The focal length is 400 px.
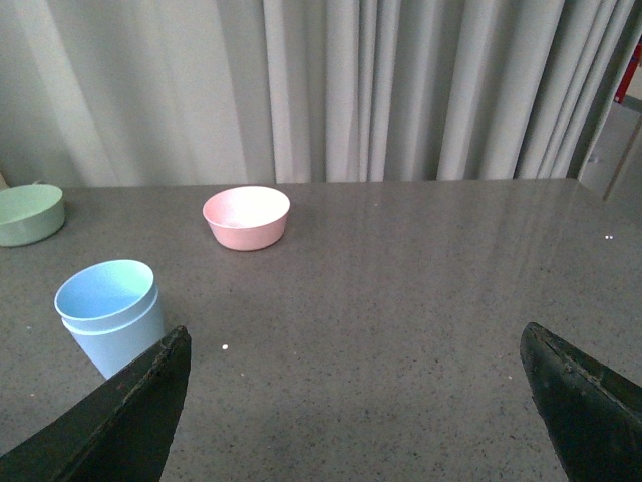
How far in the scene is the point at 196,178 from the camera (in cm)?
73.7

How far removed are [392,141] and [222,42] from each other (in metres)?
0.321

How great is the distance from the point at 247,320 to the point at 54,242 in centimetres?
33.8

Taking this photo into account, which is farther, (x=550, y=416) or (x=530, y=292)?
(x=530, y=292)

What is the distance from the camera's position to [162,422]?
84mm

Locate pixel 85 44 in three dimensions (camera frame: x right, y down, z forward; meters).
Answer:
(-0.350, -0.299, 0.587)

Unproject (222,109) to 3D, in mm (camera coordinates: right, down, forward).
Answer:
(-163, -223, 656)

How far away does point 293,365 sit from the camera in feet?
1.247

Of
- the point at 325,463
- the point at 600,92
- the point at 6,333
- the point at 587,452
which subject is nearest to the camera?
the point at 587,452

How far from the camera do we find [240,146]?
0.695 meters

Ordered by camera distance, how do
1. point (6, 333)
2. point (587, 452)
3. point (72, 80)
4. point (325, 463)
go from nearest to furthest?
1. point (587, 452)
2. point (325, 463)
3. point (6, 333)
4. point (72, 80)

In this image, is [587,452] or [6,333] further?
[6,333]

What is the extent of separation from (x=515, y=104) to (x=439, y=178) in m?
0.174

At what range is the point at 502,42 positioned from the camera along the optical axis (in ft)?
2.035

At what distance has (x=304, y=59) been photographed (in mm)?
622

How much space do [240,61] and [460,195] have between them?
1.382 feet

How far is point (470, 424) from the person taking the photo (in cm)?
32.8

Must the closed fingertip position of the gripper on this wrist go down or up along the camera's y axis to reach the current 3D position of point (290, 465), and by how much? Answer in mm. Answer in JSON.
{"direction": "down", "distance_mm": 144}

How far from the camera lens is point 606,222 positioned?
607 mm

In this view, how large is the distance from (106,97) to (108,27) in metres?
0.105

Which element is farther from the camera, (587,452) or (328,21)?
(328,21)

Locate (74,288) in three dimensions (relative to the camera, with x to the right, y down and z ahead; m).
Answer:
(-0.213, 0.037, 0.342)

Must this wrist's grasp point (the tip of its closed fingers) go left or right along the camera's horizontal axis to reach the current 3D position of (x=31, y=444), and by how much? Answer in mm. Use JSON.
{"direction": "left", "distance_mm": 53}

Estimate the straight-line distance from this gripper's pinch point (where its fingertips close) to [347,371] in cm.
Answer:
29.0

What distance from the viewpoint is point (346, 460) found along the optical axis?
304 millimetres

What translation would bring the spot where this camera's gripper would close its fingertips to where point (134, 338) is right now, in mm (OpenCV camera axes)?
(-163, 55, 230)

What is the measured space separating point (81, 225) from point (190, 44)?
31.9cm
